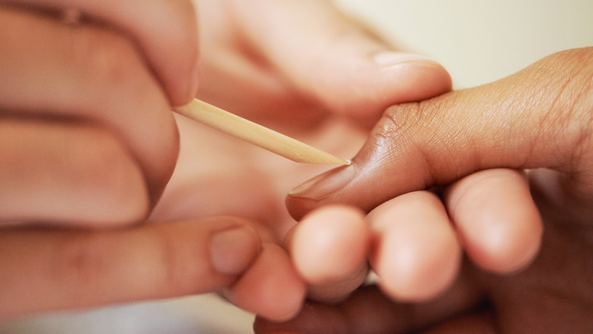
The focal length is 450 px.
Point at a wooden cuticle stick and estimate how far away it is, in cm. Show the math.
Position in the image: (255, 134)
Edges: (178, 107), (349, 163)
Apparent span = √((349 - 178)² + (163 - 107)²) = 180 px
Real span ≈ 3.5 cm
Depth = focal length · real span / apparent span = 450 · 3.5 / 180 = 8.8 cm
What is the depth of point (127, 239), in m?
0.080
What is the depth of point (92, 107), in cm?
7.0
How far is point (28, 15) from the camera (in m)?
0.063
